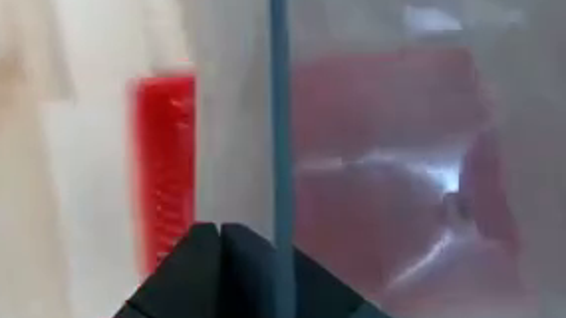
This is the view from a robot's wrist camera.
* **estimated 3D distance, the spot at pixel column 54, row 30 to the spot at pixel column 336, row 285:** 32.9 cm
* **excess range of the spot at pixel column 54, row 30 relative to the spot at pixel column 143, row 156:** 8.0 cm
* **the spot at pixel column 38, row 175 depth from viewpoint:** 34.3 cm
